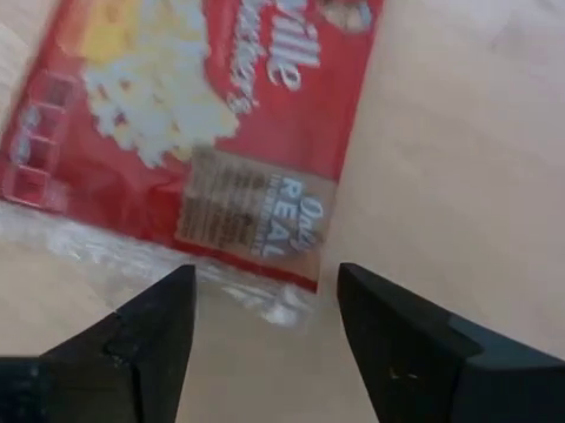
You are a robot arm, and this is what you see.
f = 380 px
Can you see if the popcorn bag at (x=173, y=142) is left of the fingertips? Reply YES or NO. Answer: YES
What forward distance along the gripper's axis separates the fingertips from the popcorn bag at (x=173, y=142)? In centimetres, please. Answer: 1.0 centimetres
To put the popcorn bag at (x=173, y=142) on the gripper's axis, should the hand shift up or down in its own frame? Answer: up
